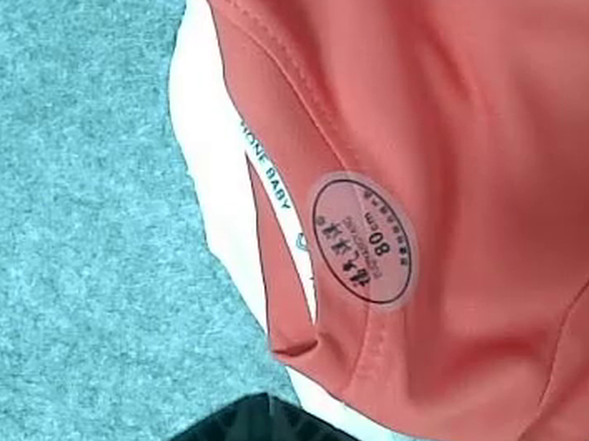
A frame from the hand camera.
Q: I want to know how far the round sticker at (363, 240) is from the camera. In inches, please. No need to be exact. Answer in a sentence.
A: The range from the camera to the round sticker at (363, 240) is 7 in.
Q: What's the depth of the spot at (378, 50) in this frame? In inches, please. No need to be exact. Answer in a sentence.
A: The distance from the camera to the spot at (378, 50) is 8 in.
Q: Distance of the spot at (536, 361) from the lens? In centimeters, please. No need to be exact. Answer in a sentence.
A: In camera coordinates, the spot at (536, 361) has a depth of 20 cm.
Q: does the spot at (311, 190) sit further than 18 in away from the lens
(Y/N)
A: N
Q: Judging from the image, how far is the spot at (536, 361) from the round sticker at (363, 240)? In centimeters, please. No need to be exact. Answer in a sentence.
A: A string stretched from the spot at (536, 361) to the round sticker at (363, 240) would measure 6 cm.
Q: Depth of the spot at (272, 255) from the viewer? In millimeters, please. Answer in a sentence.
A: The range from the camera to the spot at (272, 255) is 201 mm.
